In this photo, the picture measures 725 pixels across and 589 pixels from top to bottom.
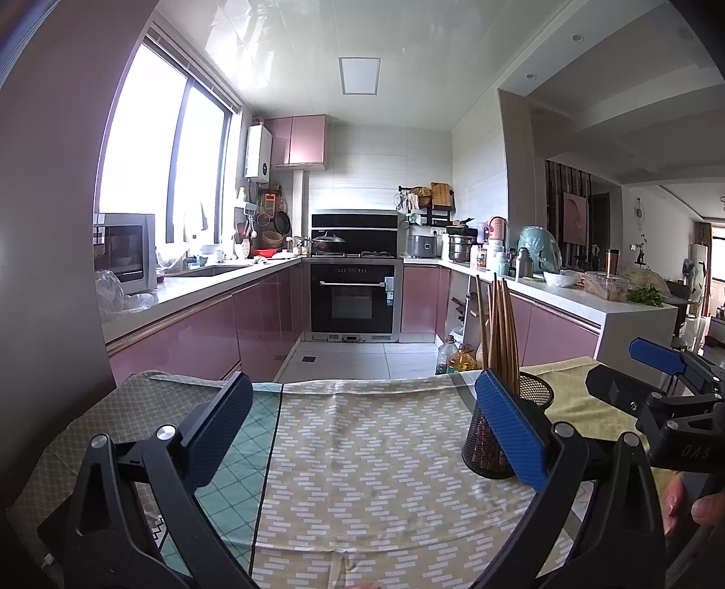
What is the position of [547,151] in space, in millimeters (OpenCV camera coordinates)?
(2296, -1789, 2604)

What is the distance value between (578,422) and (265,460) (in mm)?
429

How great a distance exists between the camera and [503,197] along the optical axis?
5.776ft

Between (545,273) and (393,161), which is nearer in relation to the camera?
(545,273)

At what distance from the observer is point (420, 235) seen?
9.461ft

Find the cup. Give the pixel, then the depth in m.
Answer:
(484, 447), 0.239 m

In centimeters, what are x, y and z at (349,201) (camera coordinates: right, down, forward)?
(-15.7, -98.3, 288.0)

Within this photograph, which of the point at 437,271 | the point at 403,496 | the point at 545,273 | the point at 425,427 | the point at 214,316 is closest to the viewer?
the point at 403,496

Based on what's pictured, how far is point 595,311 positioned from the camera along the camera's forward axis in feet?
2.036

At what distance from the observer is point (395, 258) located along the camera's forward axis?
2588 millimetres

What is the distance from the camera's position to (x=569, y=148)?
2.395 metres

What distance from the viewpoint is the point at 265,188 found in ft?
8.735

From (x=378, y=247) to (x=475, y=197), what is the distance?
1093 millimetres

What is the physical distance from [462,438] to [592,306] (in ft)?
2.309

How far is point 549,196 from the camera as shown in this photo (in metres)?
2.868

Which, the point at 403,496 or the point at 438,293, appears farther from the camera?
the point at 438,293

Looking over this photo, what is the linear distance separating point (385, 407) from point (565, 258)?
148.04 inches

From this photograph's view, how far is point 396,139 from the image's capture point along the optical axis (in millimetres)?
2751
